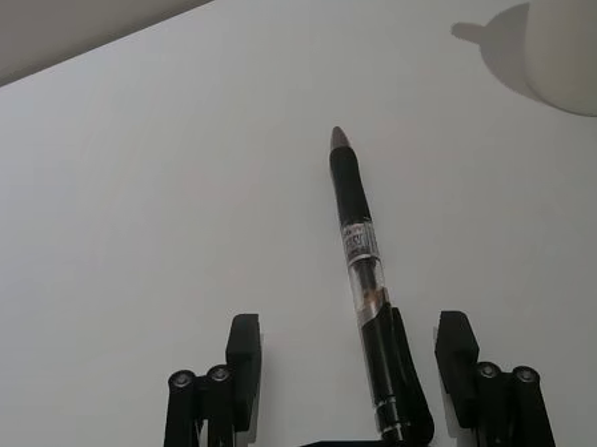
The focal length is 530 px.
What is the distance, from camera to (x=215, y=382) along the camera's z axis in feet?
0.500

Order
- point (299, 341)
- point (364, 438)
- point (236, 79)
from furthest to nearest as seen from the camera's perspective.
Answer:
point (236, 79) > point (299, 341) > point (364, 438)

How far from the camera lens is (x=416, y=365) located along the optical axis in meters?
0.173

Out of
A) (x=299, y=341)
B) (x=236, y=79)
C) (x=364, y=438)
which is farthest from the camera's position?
(x=236, y=79)

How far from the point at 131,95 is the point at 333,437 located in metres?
0.198

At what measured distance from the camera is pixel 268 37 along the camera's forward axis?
292 mm

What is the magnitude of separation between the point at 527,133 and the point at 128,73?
20.5cm

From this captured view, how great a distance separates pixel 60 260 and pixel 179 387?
3.72 inches

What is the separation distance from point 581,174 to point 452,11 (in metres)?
0.131

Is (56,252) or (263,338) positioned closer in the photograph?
(263,338)

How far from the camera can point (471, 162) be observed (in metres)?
0.221

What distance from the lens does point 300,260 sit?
202mm

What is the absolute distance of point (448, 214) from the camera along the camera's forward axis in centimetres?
20.7

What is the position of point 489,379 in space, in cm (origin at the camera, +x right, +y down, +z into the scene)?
(5.5, 4.5, 14.6)

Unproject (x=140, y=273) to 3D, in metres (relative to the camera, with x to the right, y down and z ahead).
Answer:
(-0.061, 0.019, 0.207)

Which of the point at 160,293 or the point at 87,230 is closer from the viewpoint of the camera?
the point at 160,293

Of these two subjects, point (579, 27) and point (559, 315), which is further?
point (579, 27)

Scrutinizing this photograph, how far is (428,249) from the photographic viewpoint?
198 millimetres

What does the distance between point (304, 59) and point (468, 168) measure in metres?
0.110

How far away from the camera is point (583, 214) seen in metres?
0.199

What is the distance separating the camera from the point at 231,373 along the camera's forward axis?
0.156 metres

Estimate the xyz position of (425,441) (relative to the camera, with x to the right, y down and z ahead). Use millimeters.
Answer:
(38, 65, 154)

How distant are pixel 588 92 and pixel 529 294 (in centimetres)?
10.2
